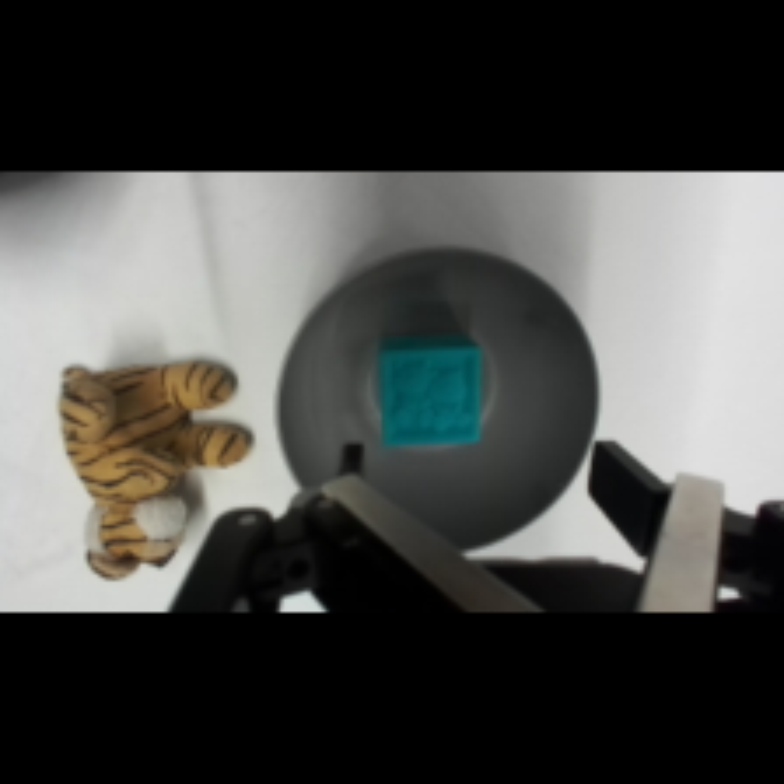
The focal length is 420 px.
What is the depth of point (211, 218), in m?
0.251
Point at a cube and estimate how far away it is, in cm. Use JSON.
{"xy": [432, 393], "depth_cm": 23.0}
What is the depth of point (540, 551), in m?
0.325
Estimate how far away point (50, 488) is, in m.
0.298
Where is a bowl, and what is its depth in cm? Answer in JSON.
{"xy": [544, 376], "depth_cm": 25.6}
